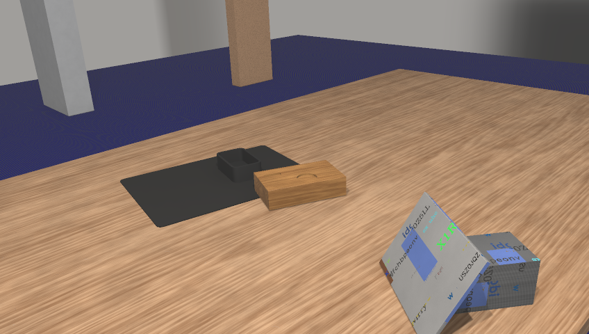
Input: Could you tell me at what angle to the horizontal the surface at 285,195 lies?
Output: 90°
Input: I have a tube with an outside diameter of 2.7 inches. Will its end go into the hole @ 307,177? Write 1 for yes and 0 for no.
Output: 0
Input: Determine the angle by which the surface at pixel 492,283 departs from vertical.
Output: 0°
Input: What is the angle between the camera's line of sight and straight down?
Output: 68°
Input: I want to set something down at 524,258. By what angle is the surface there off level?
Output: 1°
